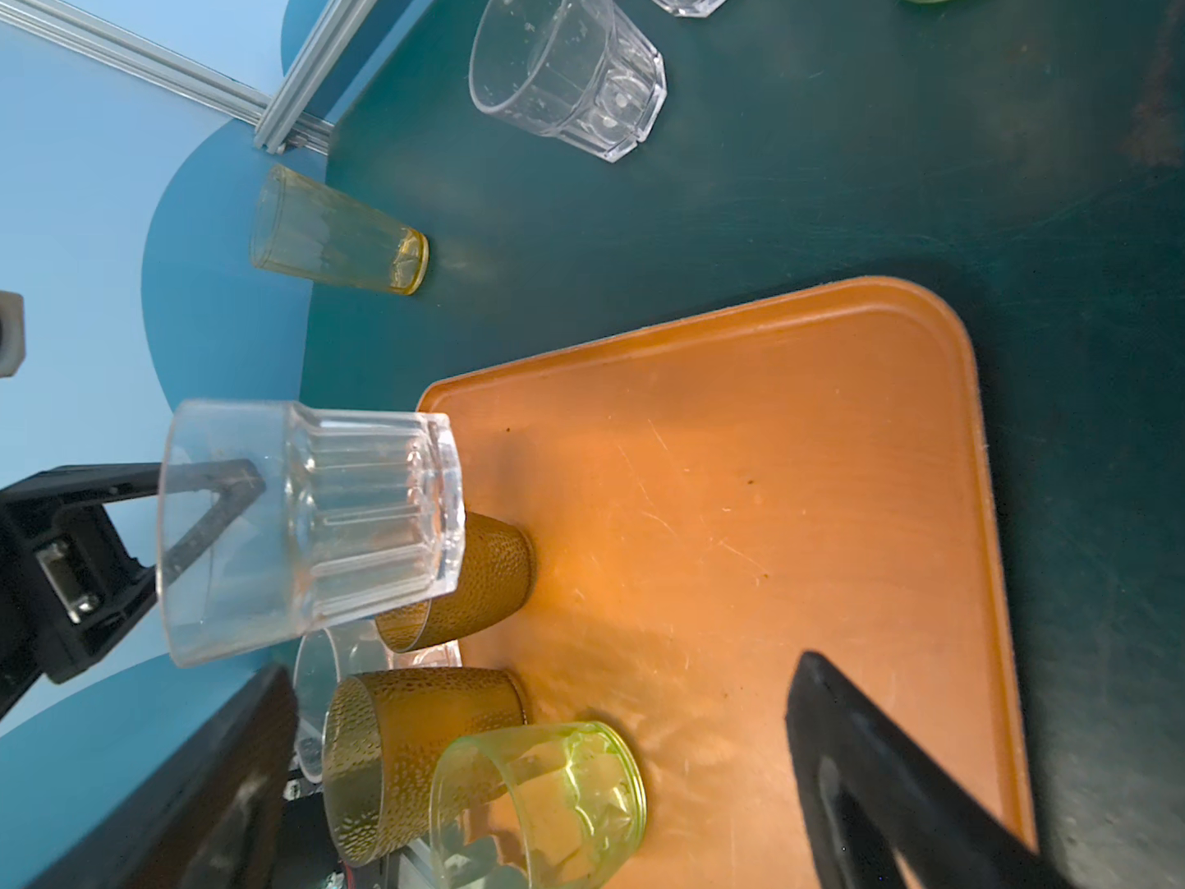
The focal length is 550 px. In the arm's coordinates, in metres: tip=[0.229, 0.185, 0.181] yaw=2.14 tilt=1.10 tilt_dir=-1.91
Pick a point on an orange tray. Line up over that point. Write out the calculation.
Orange tray: at (734, 468)
Going straight down, the gripper lands at: (889, 620)
Offset right in the image ≈ -0.052 m
Offset up in the image ≈ 0.057 m
Image right, in the arm's axes = (cos(yaw), sin(yaw)) = (cos(2.14), sin(2.14)) = (-0.539, 0.842)
Image up, in the arm's axes = (-sin(yaw), cos(yaw)) = (-0.842, -0.539)
Move = offset right · image right + offset up · image up = -0.052 · (-0.539, 0.842) + 0.057 · (-0.842, -0.539) = (-0.020, -0.075) m
Goal = tip + move = (0.229, 0.185) + (-0.020, -0.075) = (0.209, 0.110) m
Distance to move = √((-0.020)² + (-0.075)²) = 0.078 m
Lined up already (within 0.02 m)? 0.078 ≥ 0.02, so no
